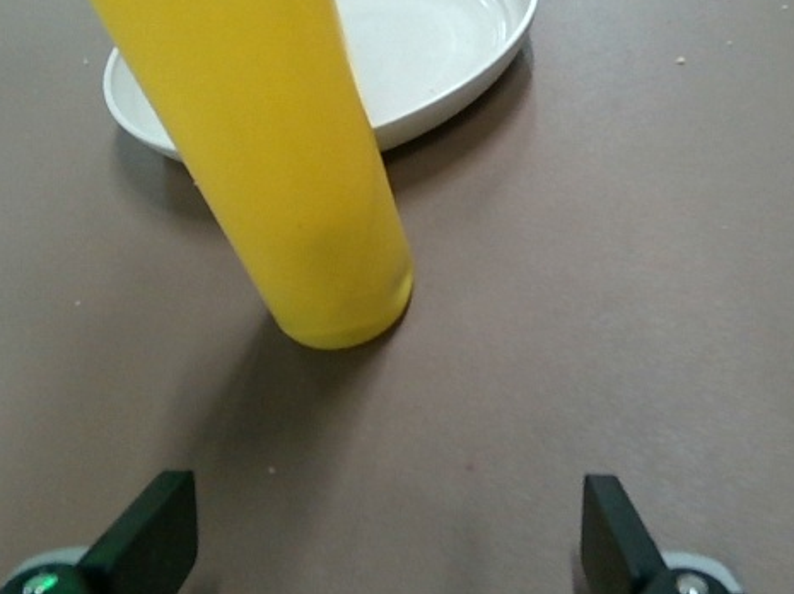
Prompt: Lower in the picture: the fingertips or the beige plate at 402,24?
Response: The fingertips.

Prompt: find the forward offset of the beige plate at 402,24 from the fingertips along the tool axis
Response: Roughly 6.7 in.

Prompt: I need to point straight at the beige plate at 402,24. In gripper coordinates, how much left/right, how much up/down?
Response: Left 0.2 in, then up 5.8 in.

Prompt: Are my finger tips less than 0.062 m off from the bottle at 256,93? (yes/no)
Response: no

